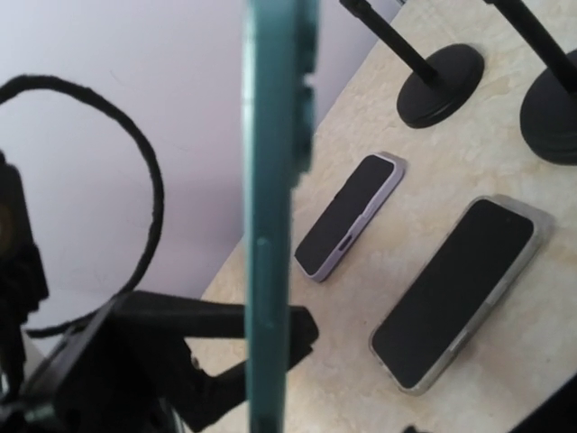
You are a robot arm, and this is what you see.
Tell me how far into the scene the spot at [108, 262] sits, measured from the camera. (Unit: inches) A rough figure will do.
Roughly 28 inches.
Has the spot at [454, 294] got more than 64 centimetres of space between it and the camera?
No.
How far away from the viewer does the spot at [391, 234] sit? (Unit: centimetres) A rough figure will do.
Roughly 43 centimetres.
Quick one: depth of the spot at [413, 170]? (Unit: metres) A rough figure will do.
Roughly 0.45 metres.
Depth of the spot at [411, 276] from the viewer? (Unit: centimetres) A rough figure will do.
Roughly 37 centimetres.
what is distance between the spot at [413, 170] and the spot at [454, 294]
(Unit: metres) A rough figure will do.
Roughly 0.18 metres.
